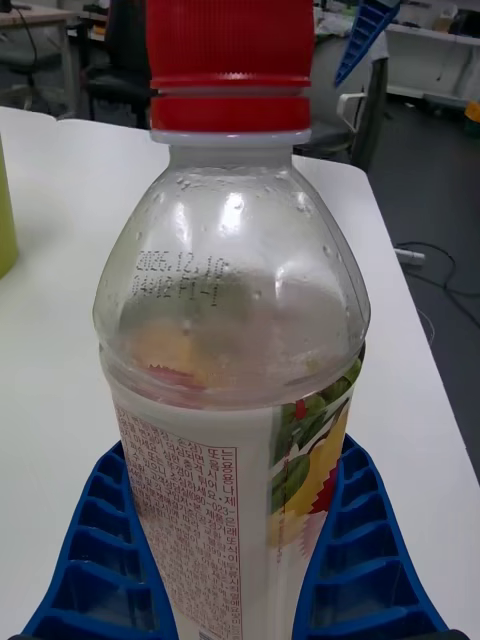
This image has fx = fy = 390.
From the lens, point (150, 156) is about 0.66 m away.
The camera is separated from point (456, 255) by 2.25 m.
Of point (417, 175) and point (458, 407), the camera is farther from point (417, 175).
